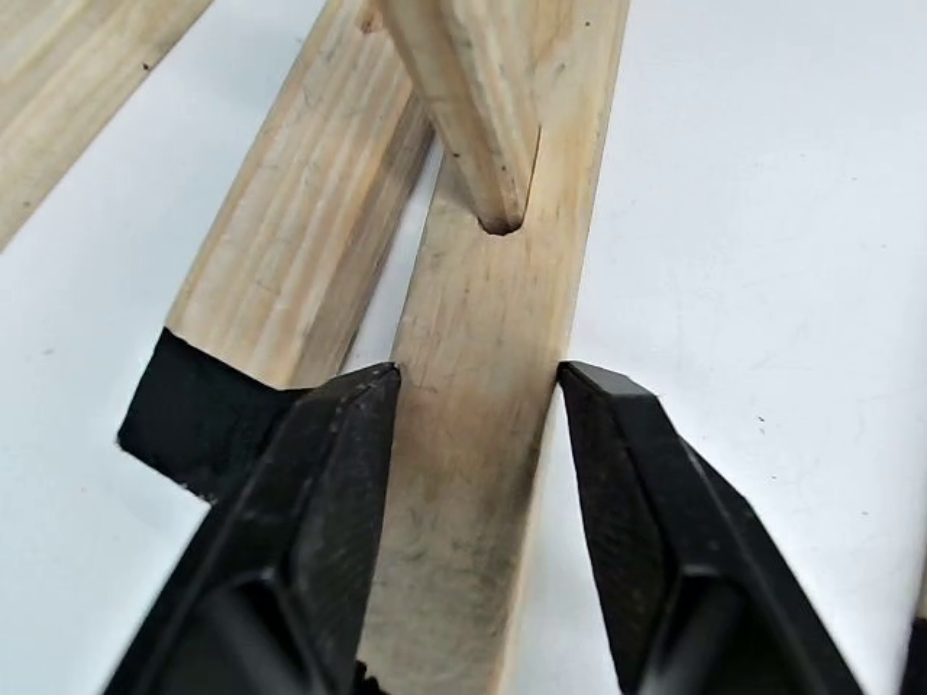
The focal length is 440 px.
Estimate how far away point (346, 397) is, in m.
0.075
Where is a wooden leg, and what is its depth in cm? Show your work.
Position in the image: (487, 314)
Endpoints: (400, 325), (559, 356)
Apparent size = √((559 - 400)² + (356 - 325)²) = 162 px
Physical size ≈ 3.8 cm
Depth = focal length × physical size / apparent size = 440 × 3.8 / 162 = 10.3 cm
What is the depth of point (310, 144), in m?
0.110
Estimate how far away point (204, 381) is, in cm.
10.0
